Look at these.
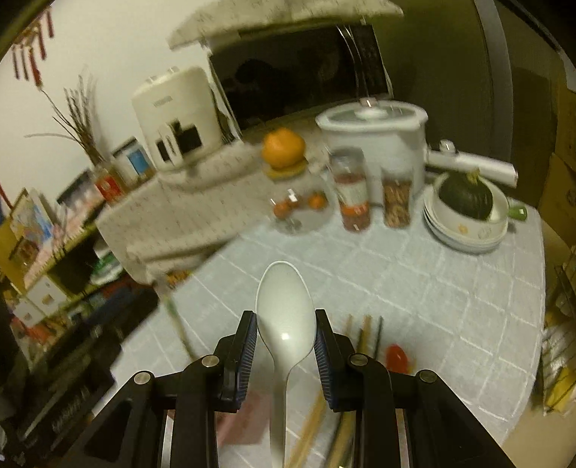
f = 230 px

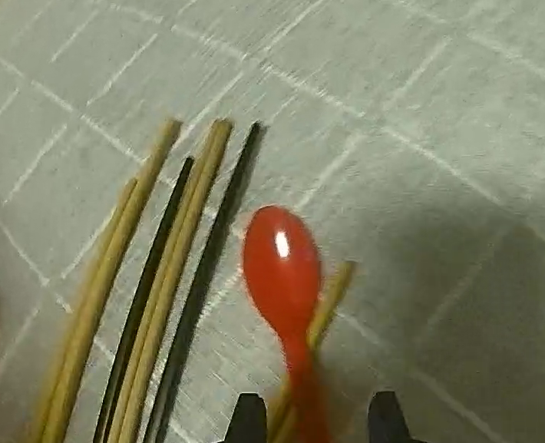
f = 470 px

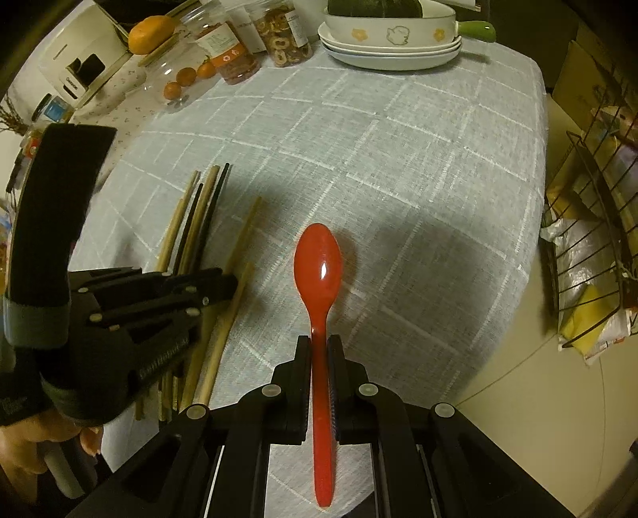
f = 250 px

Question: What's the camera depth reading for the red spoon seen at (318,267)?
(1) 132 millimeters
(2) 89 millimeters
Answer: 1

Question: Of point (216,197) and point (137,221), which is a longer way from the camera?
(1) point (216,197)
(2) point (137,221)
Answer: 2

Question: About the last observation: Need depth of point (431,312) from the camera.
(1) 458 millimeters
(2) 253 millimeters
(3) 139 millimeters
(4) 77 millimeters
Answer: 3

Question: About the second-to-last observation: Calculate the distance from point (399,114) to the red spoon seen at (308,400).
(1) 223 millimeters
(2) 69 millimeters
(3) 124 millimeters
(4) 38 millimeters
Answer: 3

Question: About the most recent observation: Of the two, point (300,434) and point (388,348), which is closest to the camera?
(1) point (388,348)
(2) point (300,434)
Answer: 2

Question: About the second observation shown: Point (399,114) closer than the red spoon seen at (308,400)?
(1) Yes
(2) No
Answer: 2

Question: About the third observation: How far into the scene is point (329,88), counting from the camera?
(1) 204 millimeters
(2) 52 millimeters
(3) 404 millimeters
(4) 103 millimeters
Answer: 1

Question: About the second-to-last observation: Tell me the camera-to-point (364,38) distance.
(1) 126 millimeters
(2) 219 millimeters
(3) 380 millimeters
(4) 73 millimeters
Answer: 2

